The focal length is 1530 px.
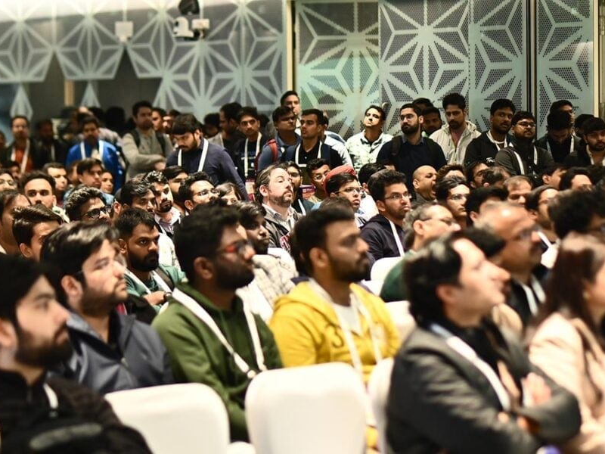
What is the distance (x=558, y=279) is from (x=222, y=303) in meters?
1.08

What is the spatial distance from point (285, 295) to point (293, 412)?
115 centimetres

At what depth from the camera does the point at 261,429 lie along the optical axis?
3.75 meters

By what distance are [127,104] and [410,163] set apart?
6.22 m

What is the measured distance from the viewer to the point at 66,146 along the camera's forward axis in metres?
15.6

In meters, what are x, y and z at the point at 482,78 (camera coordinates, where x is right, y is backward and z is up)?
(1.60, -13.60, 1.32)

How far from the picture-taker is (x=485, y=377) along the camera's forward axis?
11.1 ft

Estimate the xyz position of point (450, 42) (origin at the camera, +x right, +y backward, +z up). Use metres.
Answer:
(1.33, -13.81, 1.66)

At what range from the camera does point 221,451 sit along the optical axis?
12.4ft

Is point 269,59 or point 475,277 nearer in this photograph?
point 475,277

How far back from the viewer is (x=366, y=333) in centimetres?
477

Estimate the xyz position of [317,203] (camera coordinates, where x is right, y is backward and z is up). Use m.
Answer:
(0.10, -10.08, 0.15)

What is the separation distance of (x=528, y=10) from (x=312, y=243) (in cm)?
884

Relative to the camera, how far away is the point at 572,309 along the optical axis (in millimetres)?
4086

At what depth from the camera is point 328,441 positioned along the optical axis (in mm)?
3776

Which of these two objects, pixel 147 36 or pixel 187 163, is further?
pixel 147 36

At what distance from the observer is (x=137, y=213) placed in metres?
6.29

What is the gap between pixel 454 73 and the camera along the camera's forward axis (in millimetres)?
13758

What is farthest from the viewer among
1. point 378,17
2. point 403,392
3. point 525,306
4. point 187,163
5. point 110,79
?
point 110,79

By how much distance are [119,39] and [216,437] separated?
13484 millimetres

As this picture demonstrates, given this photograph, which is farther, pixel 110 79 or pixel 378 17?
pixel 110 79

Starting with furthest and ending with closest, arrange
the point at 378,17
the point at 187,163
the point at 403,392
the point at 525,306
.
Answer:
the point at 378,17, the point at 187,163, the point at 525,306, the point at 403,392

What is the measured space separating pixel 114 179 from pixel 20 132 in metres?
2.04
